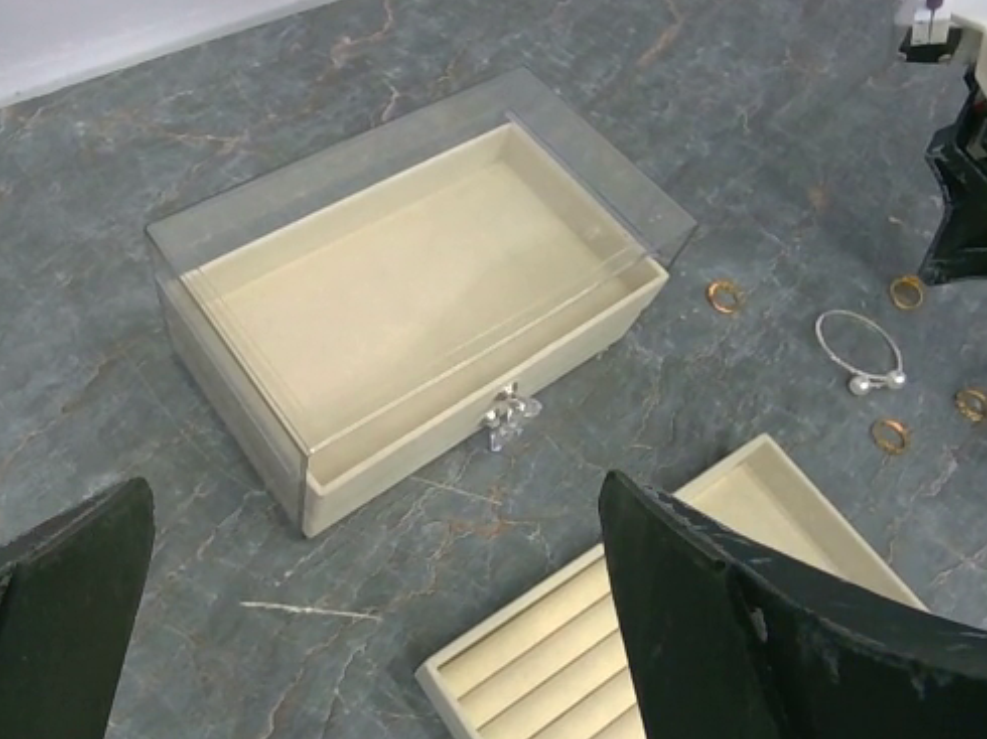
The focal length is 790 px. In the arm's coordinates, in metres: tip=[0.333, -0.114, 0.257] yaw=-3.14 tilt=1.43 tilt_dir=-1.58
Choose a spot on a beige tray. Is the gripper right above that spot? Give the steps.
Beige tray: pixel (534, 693)
Where the gripper would land: (340, 714)
Offset right in the picture ≈ 0.088 m
Offset up in the picture ≈ 0.008 m
Picture right, in the arm's axes = (cos(yaw), sin(yaw)) = (cos(-3.14), sin(-3.14)) = (-1.000, -0.002)
Picture up, in the arm's axes = (-sin(yaw), cos(yaw)) = (0.002, -1.000)
Move = offset right × picture right + offset up × picture up = 0.088 × (-1.000, -0.002) + 0.008 × (0.002, -1.000) = (-0.088, -0.008) m
New position = tip + move = (0.333, -0.114) + (-0.088, -0.008) = (0.245, -0.122) m
Distance to move = √((-0.088)² + (-0.008)²) = 0.088 m
Lined up (within 0.02 m)? 0.088 ≥ 0.02, so no
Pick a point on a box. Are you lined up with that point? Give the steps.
Box: pixel (373, 305)
Where the gripper would land: (340, 714)
Offset right in the picture ≈ 0.011 m
Offset up in the picture ≈ 0.197 m
Picture right, in the arm's axes = (cos(yaw), sin(yaw)) = (cos(-3.14), sin(-3.14)) = (-1.000, -0.002)
Picture up, in the arm's axes = (-sin(yaw), cos(yaw)) = (0.002, -1.000)
Move = offset right × picture right + offset up × picture up = 0.011 × (-1.000, -0.002) + 0.197 × (0.002, -1.000) = (-0.011, -0.197) m
New position = tip + move = (0.333, -0.114) + (-0.011, -0.197) = (0.322, -0.311) m
Distance to move = √((-0.011)² + (-0.197)²) = 0.197 m
Lined up (within 0.02 m)? 0.197 ≥ 0.02, so no
